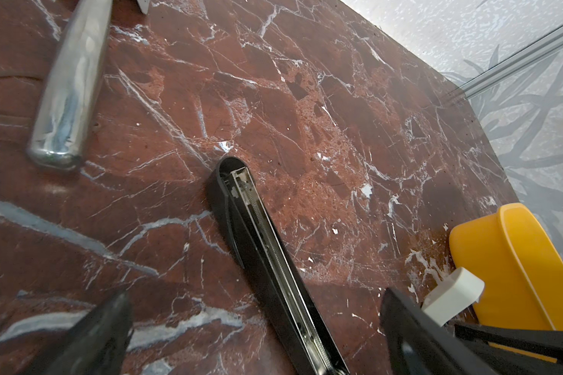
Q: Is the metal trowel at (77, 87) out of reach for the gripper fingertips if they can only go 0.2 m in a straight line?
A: No
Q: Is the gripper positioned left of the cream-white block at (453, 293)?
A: Yes
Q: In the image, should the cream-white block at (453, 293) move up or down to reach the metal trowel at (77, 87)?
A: Up
